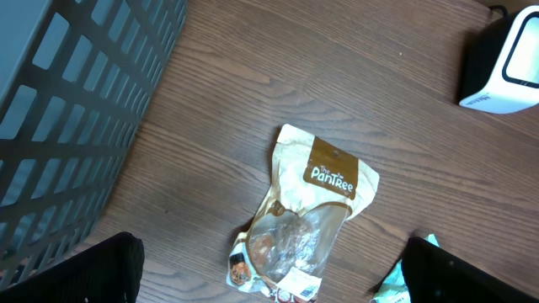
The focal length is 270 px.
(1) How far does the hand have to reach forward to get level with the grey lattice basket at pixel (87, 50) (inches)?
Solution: Approximately 4 in
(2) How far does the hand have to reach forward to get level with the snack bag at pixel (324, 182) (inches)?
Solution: Approximately 8 in
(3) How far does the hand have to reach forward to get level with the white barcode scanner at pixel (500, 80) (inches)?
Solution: Approximately 11 in
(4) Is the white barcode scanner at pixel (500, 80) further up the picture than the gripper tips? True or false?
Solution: True
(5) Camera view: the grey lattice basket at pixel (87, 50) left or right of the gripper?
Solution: Left
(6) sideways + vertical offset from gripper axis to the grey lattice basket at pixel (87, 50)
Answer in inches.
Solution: Left: 4 in / up: 2 in
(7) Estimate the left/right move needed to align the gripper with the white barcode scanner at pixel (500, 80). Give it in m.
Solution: Right: 0.30 m
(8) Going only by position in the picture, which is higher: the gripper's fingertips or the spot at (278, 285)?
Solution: The gripper's fingertips
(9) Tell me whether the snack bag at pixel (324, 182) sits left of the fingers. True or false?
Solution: False
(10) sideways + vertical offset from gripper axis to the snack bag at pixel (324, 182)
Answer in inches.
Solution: Right: 3 in / down: 4 in
